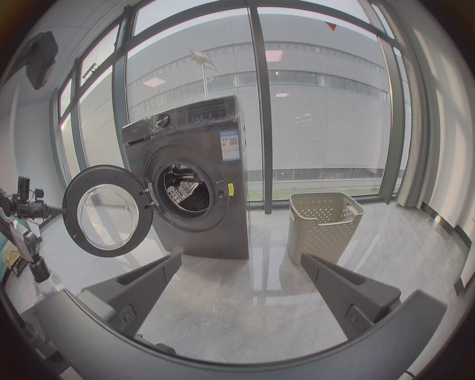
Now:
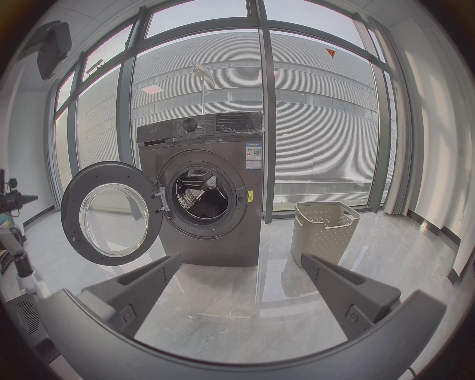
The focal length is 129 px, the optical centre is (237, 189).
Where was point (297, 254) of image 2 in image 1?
[291, 250]
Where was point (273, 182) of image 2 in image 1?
[270, 170]
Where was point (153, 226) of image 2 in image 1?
[143, 221]
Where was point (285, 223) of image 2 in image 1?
[285, 214]
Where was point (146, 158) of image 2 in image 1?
[132, 157]
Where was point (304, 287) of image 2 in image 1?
[295, 286]
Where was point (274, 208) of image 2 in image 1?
[274, 198]
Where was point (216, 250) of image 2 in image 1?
[205, 242]
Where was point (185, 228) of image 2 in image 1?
[175, 221]
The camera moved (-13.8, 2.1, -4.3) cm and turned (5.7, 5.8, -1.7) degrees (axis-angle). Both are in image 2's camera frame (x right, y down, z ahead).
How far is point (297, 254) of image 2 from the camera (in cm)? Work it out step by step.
Same point in image 1: (291, 250)
Lens distortion: too large to triangulate
Depth ≈ 70.6 cm
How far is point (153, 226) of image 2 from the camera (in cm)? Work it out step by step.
Same point in image 1: (143, 221)
Lens distortion: too large to triangulate
Depth ≈ 53.6 cm
